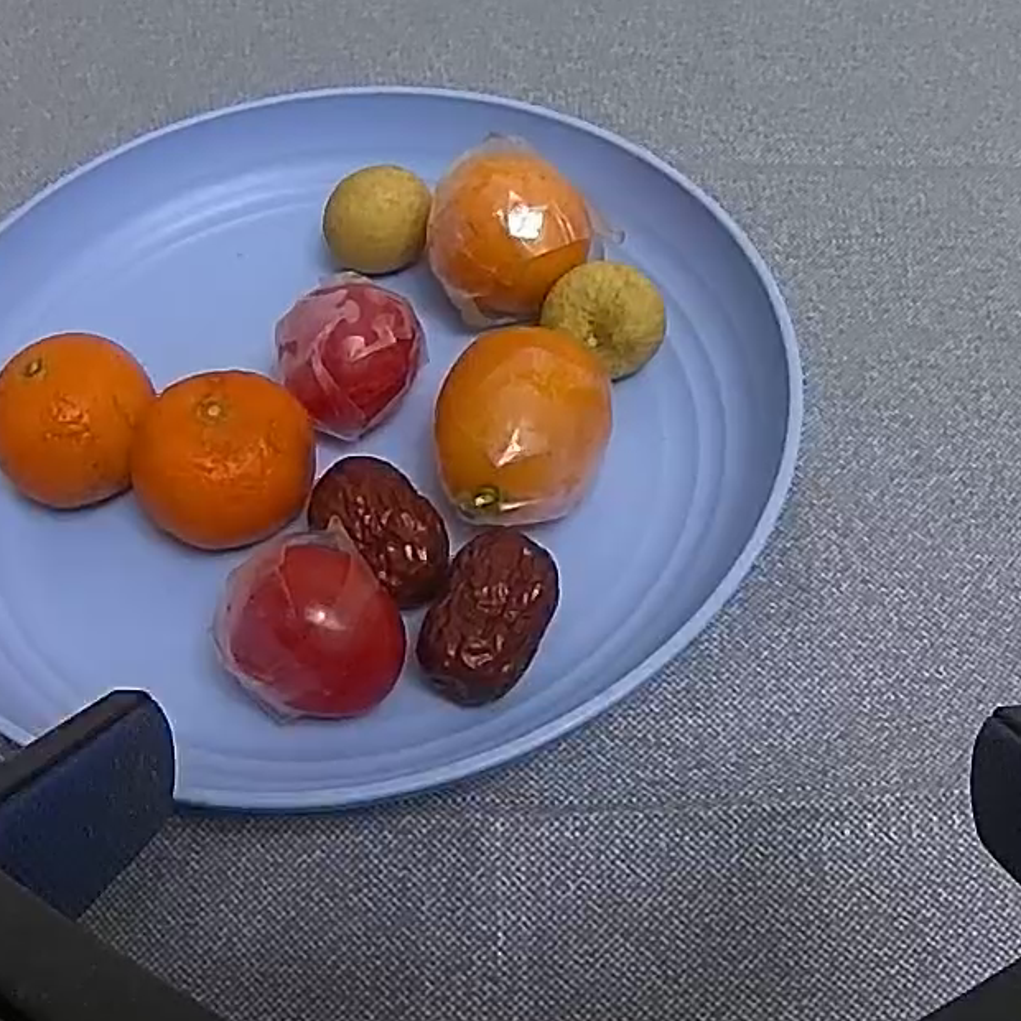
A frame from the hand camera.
Suppose something hits the tangerine at (x=68, y=405) on the side opposite the red fruit at (x=305, y=628). Does the tangerine at (x=68, y=405) move left or right in the image?
=> right
Which side of the red fruit at (x=305, y=628) is the tangerine at (x=68, y=405) on, left or right?
=> left
